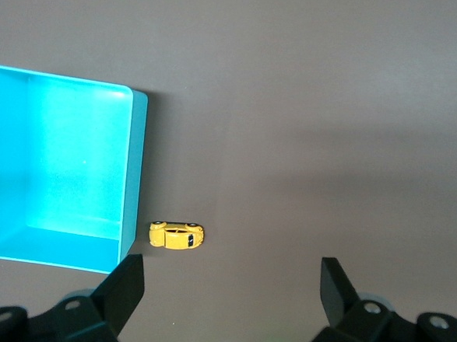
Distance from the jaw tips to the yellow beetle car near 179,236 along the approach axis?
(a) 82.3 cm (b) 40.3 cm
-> b
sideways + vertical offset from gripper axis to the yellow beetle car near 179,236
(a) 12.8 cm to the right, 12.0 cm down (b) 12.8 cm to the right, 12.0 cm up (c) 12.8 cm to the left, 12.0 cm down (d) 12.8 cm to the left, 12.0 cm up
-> c
